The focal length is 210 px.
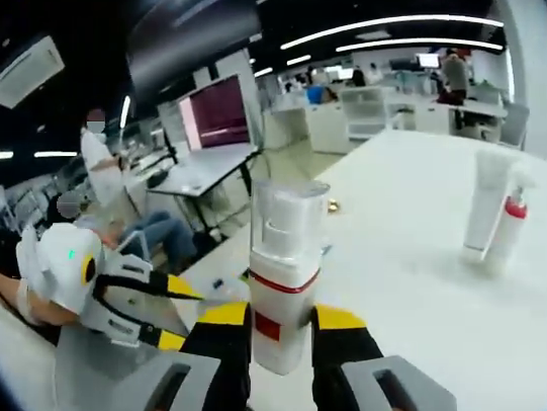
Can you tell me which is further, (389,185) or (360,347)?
(389,185)

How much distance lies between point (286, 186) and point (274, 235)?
1.9 cm

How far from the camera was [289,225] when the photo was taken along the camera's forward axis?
0.079m

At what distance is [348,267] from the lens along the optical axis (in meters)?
0.333

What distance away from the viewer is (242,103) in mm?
568

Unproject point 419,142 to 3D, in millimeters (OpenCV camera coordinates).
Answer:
(618, -273, 733)

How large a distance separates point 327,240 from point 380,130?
1717mm

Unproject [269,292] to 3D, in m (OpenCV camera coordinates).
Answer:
(-0.002, 0.038, 0.088)

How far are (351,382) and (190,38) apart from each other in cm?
72.3

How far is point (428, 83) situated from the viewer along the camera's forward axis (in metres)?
2.083

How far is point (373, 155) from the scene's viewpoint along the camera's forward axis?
71.8 cm

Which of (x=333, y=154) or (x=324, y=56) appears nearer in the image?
(x=333, y=154)

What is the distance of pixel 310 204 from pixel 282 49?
5467mm

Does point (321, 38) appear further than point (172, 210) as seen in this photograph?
Yes

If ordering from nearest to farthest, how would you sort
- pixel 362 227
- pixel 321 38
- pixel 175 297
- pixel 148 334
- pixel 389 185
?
pixel 148 334
pixel 175 297
pixel 362 227
pixel 389 185
pixel 321 38

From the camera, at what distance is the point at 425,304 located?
0.223 metres

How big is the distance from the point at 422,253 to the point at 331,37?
5324mm

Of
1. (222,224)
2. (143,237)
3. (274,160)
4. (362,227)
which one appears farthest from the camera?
(274,160)

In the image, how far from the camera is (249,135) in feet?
1.997

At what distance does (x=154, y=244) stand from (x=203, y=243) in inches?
17.22

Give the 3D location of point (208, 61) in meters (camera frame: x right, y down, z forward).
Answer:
(-0.192, -0.415, 0.496)

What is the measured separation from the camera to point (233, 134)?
2.108ft

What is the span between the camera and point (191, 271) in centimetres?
43.2
